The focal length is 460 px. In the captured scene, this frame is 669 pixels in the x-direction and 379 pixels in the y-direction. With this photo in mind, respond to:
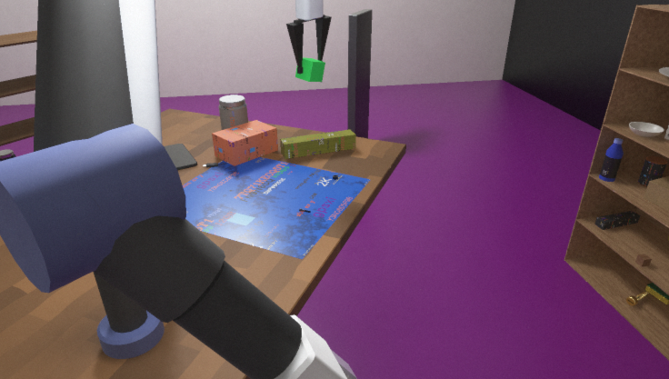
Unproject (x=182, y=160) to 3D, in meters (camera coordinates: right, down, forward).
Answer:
(-0.395, -0.076, 1.214)

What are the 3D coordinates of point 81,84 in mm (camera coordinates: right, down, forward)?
(-137, -57, 255)

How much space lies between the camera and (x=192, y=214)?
3.259 feet

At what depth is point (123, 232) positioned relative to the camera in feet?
0.742

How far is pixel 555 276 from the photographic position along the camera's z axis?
2.028 meters

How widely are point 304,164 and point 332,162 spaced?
0.072 metres

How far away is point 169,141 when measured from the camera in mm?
1349

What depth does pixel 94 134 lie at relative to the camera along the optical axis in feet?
0.784

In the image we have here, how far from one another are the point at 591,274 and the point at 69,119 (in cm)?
223.9

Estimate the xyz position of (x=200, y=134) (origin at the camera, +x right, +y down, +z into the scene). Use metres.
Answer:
(-0.400, -0.163, 1.393)

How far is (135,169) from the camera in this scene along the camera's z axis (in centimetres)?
22.9

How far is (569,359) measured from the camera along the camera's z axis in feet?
5.335

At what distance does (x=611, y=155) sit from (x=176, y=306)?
1978 millimetres

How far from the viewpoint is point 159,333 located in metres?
0.674

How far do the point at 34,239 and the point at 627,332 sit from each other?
2.048 meters

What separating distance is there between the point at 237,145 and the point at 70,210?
995 mm

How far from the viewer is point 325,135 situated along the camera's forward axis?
1.271 meters

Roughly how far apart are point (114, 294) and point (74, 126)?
1.457 ft
